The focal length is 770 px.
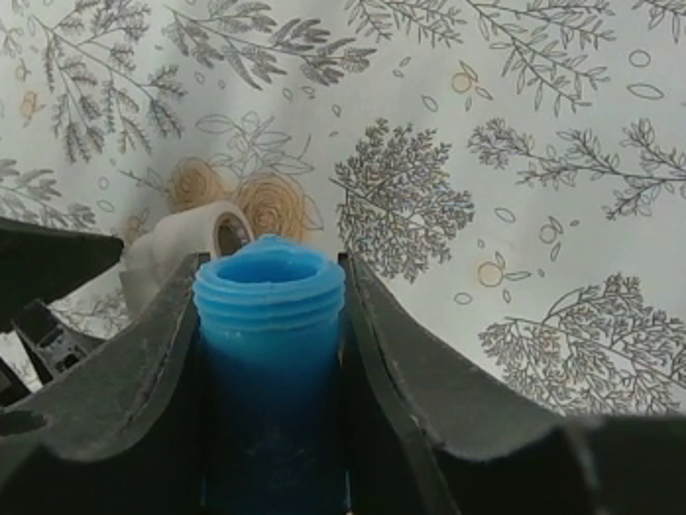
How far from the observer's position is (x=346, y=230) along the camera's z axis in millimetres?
314

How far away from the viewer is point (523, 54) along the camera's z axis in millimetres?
279

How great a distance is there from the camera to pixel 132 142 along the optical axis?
0.361 m

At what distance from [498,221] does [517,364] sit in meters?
0.052

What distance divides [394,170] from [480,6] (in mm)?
70

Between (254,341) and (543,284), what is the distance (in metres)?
0.191

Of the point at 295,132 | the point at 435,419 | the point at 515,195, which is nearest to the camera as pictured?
the point at 435,419

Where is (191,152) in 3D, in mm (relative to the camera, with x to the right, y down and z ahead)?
(-69, -48, 347)

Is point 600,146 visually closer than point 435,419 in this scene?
No

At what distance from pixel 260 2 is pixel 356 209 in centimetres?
10.2

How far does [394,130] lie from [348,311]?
0.642ft

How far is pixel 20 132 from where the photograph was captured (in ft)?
1.298

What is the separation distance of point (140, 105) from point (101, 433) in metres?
0.311

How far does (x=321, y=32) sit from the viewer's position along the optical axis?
1.032 feet

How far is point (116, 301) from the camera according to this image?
36.9 centimetres

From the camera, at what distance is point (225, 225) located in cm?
31.5

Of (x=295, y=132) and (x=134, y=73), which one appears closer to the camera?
(x=295, y=132)

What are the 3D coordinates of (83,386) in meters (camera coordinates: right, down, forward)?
(-0.029, 0.014, 0.086)

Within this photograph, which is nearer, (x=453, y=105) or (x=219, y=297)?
(x=219, y=297)

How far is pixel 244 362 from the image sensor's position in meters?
0.109

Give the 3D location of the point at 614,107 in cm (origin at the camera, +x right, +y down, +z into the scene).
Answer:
(9.3, -5.2, 26.7)

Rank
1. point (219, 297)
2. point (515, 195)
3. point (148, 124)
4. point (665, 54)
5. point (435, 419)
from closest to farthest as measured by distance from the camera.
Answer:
point (435, 419), point (219, 297), point (665, 54), point (515, 195), point (148, 124)

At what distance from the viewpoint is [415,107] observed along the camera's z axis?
29.8 cm
